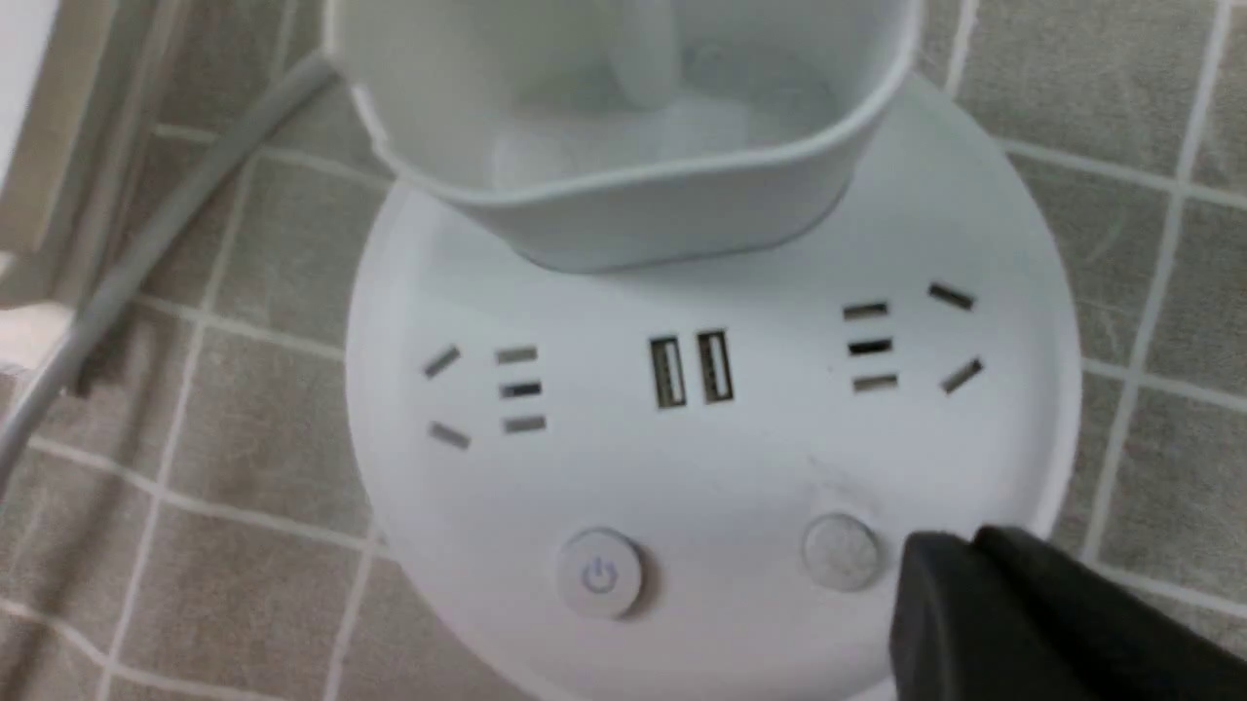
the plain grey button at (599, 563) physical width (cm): 1.5
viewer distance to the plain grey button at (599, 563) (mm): 155
